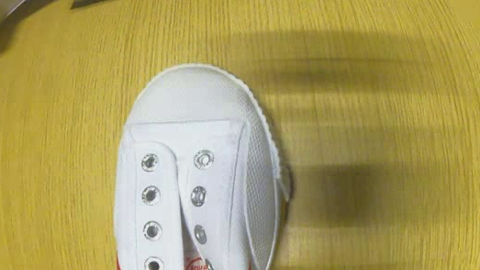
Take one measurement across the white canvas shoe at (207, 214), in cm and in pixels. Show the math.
True size ≈ 8.2 cm
Edges: (114, 214), (281, 214)
Size in pixels = 281 - 114 = 167 px
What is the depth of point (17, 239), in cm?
20.4
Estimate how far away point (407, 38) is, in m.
0.16
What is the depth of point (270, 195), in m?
0.14
